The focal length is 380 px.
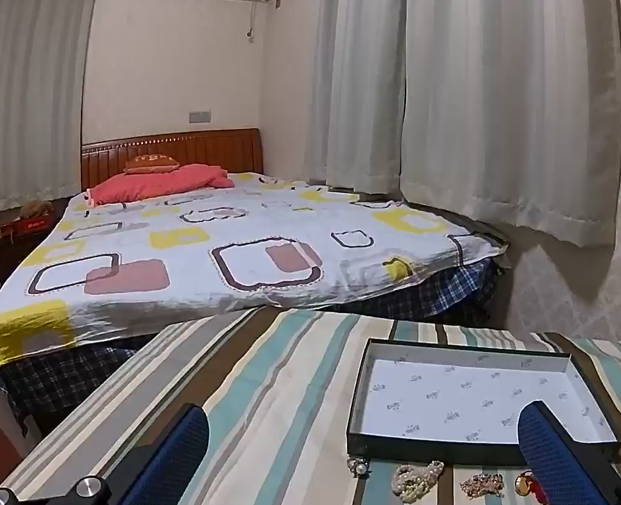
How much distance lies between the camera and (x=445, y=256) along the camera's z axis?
1.039 meters

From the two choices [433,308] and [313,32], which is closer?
[433,308]

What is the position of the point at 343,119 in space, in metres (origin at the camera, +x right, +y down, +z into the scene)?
(0.134, -0.616, 1.654)

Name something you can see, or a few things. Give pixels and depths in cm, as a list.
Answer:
- striped-cloth table (255,457): 35.7 cm

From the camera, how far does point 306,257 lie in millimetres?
959

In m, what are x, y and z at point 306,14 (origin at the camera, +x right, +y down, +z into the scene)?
(-0.086, -1.610, 2.177)

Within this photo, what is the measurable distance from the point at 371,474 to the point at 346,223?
914 mm

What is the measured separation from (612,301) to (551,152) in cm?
47.4

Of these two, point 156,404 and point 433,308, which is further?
point 433,308

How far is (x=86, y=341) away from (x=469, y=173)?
1148mm

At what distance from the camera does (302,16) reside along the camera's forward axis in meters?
2.218

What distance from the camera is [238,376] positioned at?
0.508 metres

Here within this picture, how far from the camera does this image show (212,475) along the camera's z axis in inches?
12.94

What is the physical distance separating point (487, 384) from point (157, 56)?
2864 mm

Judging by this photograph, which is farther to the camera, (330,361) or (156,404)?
(330,361)

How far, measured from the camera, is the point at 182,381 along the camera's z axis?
0.498 metres

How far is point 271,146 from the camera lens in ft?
9.178

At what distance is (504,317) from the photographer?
3.926ft
